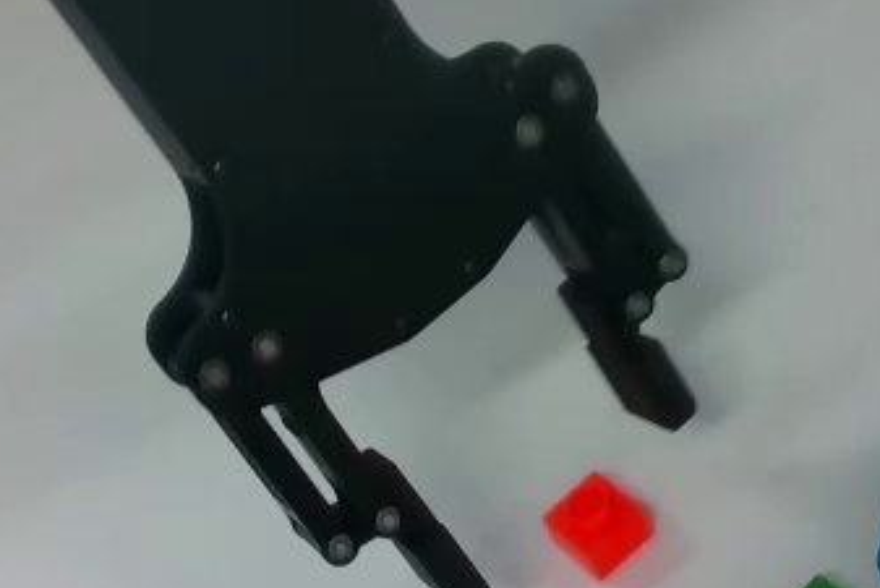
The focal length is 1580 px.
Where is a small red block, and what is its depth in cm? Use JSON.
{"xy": [596, 521], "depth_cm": 31.8}
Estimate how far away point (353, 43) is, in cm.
25.6
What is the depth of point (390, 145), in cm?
26.5
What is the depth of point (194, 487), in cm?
37.6
